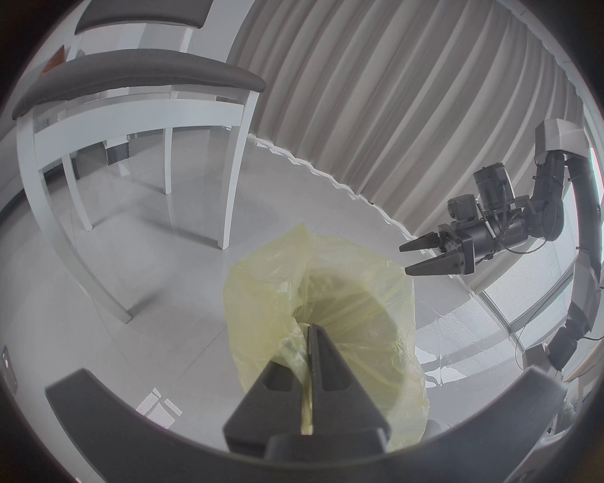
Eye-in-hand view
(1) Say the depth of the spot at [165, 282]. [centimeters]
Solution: 33.1 centimeters
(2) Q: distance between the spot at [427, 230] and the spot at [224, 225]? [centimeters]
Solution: 148.0 centimeters
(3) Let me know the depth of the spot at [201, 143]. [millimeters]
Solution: 954 millimeters
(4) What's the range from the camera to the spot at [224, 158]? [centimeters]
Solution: 91.0 centimeters
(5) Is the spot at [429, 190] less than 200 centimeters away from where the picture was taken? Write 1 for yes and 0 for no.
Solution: 1
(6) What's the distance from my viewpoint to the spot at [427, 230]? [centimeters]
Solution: 117.1 centimeters
